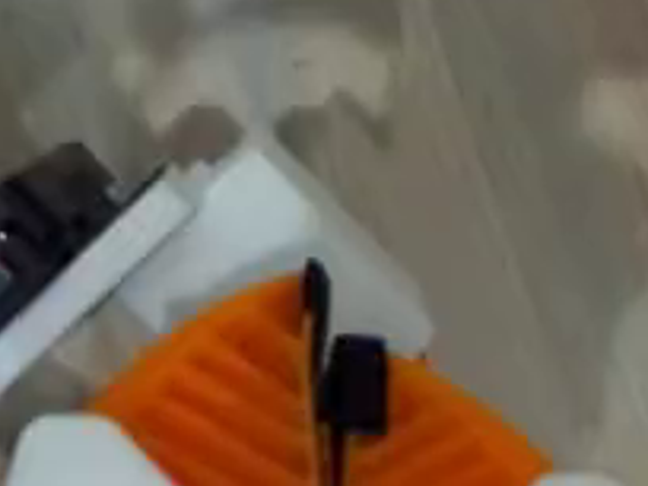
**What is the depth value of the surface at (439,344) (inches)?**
15.9 in

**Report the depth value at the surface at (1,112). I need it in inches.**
15.8 in

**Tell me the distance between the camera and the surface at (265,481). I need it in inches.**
6.3 in

